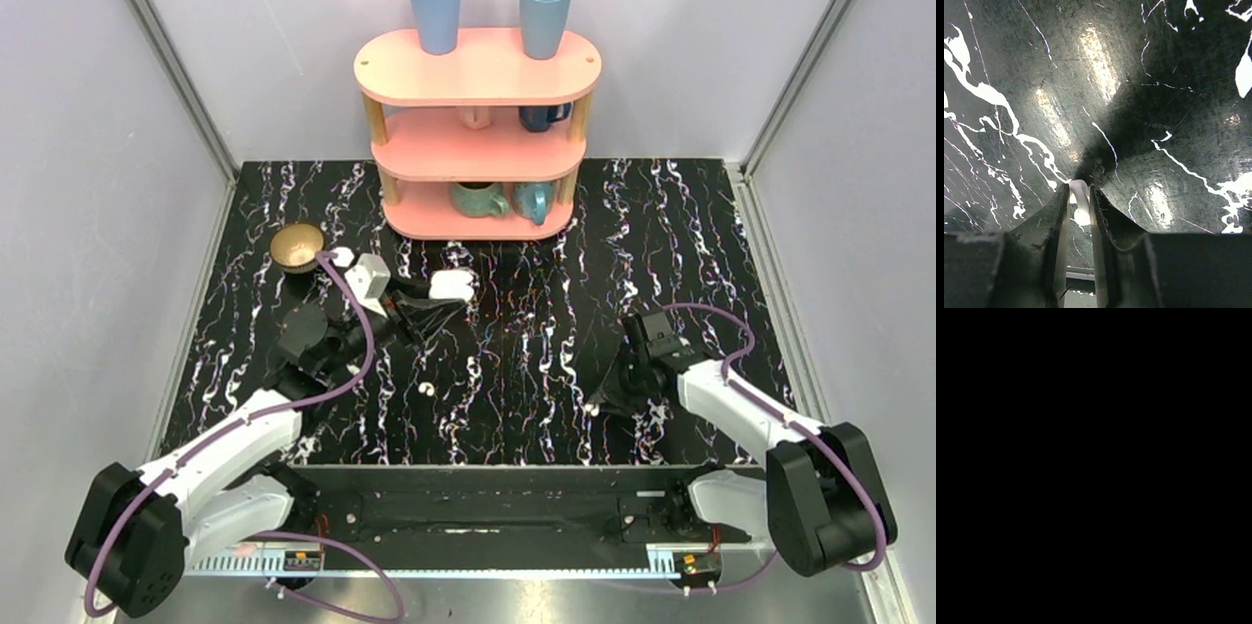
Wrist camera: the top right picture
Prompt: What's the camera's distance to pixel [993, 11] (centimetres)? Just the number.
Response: 11.4

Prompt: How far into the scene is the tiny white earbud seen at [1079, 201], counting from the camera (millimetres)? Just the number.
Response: 160

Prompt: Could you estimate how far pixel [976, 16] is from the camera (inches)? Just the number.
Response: 4.6

